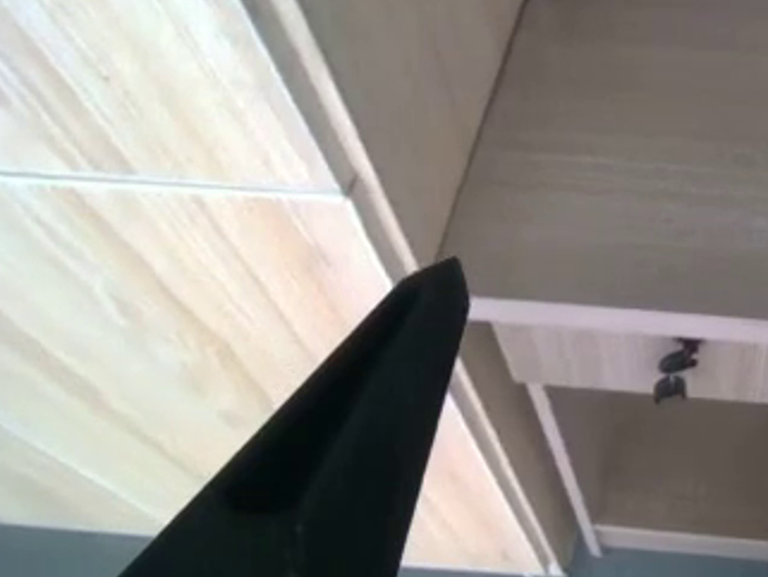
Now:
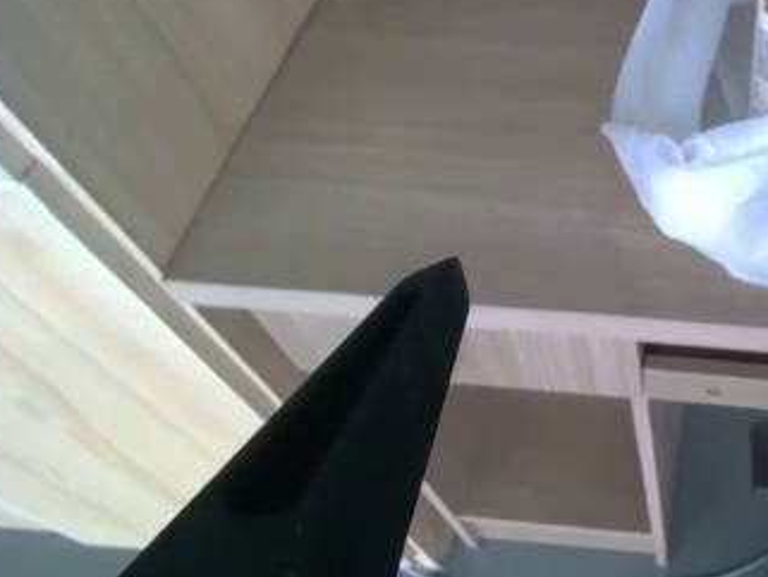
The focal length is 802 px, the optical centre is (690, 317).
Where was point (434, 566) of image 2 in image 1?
[560, 574]
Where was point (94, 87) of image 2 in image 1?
[397, 98]
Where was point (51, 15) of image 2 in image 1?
[377, 27]
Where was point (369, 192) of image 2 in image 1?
[620, 204]
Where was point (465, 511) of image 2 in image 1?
[601, 520]
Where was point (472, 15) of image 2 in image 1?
[681, 24]
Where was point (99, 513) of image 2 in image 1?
hidden
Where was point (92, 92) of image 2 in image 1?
[396, 103]
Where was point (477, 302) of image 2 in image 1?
[755, 317]
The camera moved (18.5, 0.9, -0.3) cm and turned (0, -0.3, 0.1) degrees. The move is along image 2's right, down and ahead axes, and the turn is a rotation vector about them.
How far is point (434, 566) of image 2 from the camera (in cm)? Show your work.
Same point in image 1: (560, 574)
Lens distortion: small
Corrected for the turn = (560, 574) rotated by (0, 0.3, -0.1) degrees = (565, 574)
Disparity in x = 565 - 434 = 131 px
Pixels from centre = 565 - 690 = -125 px
Depth = (focal length * move right - pixels from centre * move ahead) / disparity = (802 * 18.5 - (-125) * (-0.3)) / 131 = (14837 - 37.5) / 131 = 14799.5 / 131 = 113.0 cm
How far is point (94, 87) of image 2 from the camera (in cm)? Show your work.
Same point in image 1: (397, 98)
Lens distortion: small
Corrected for the turn = (397, 98) rotated by (0, 0.3, -0.1) degrees = (401, 99)
Disparity in x = 401 - 94 = 307 px
Pixels from centre = 401 - 690 = -289 px
Depth = (focal length * move right - pixels from centre * move ahead) / disparity = (802 * 18.5 - (-289) * (-0.3)) / 307 = (14837 - 86.7) / 307 = 14750.3 / 307 = 48.0 cm
